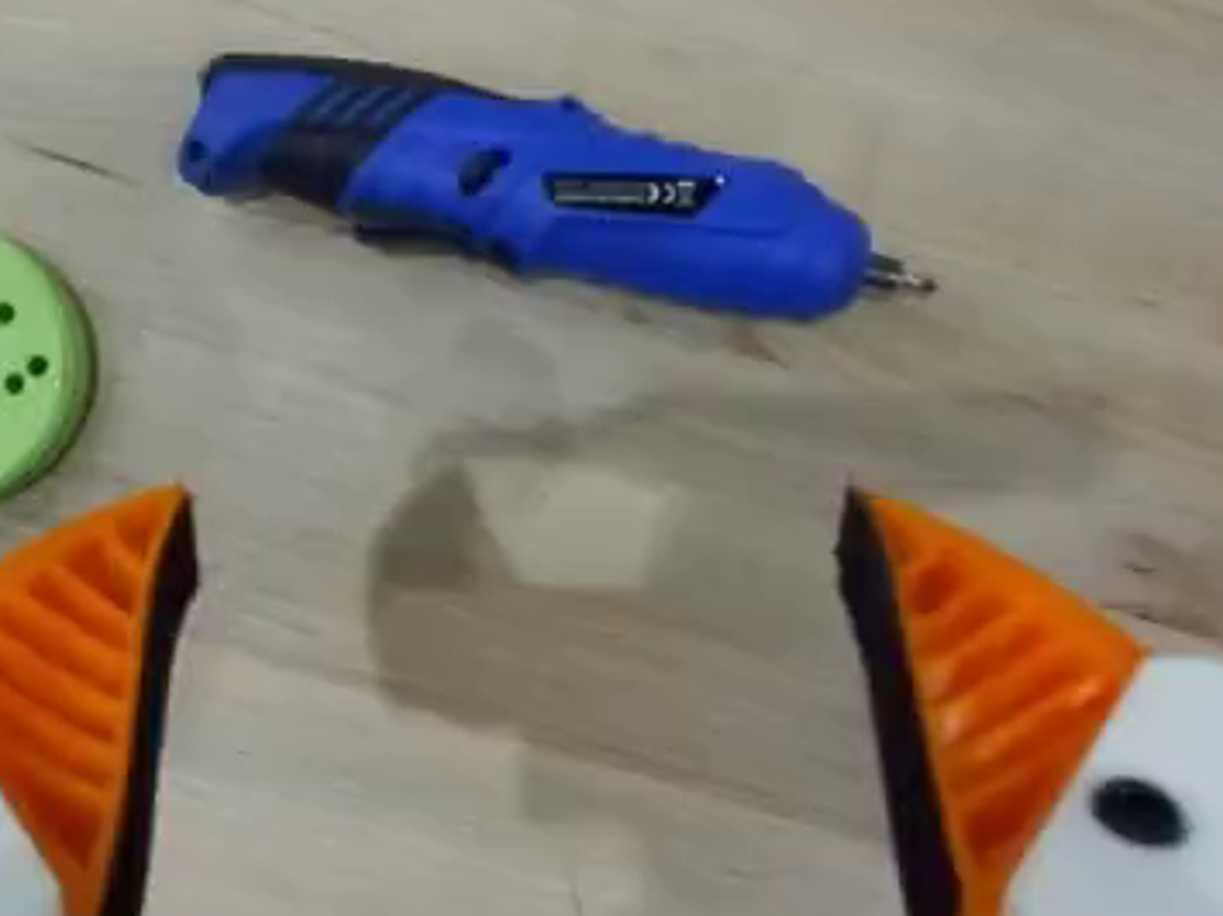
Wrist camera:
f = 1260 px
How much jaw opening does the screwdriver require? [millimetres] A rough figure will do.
52 millimeters.
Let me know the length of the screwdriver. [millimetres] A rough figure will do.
202 millimeters.
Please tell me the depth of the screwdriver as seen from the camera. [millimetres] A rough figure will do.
359 millimeters.
